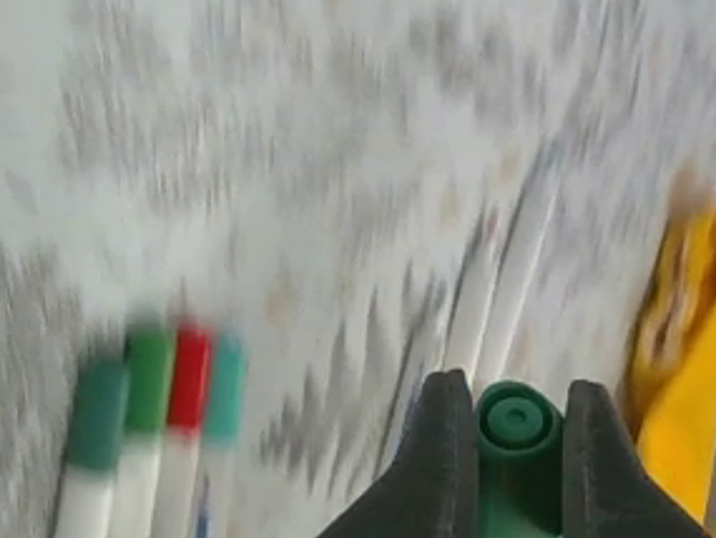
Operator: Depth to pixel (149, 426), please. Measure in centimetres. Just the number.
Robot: 30.1
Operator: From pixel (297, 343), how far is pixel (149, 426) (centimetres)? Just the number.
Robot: 6.7
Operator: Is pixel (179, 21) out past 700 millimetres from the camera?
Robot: No.
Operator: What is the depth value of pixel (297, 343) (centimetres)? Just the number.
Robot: 35.5
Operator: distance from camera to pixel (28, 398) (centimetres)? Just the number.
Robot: 28.1
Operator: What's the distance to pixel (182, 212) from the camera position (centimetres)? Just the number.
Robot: 30.2
